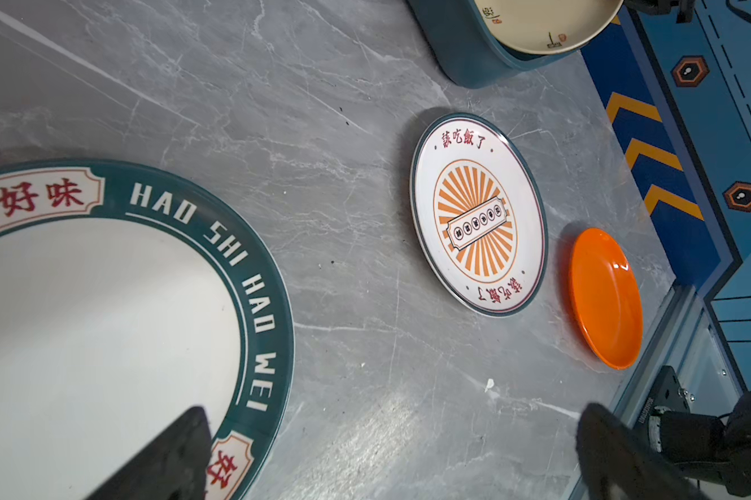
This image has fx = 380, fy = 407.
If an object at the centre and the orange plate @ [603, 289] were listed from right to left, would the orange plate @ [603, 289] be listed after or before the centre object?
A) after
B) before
B
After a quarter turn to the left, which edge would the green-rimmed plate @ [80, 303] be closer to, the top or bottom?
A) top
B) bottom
B
